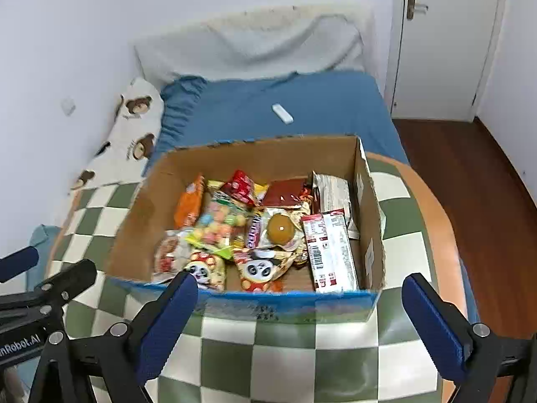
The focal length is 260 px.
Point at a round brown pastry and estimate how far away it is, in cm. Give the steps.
Pixel: (281, 228)
Edges: (277, 244), (284, 215)
Size in the image = √((284 - 277)² + (244 - 215)²) = 30 px
Actual size ≈ 3.7 cm
Distance from the camera = focal length · actual size / size in the image = 260 · 3.7 / 30 = 32.1 cm
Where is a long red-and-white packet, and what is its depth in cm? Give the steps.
Pixel: (332, 253)
Edges: (308, 257), (351, 249)
Size in the image = √((351 - 308)² + (257 - 249)²) = 44 px
Actual size ≈ 5.3 cm
Distance from the camera = focal length · actual size / size in the image = 260 · 5.3 / 44 = 31.3 cm
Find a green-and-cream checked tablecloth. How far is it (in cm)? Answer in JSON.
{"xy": [284, 378], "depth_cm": 24.9}
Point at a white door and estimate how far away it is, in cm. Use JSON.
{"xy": [447, 23], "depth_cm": 116.4}
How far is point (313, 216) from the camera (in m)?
0.333
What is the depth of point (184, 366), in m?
0.266
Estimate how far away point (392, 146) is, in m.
0.947
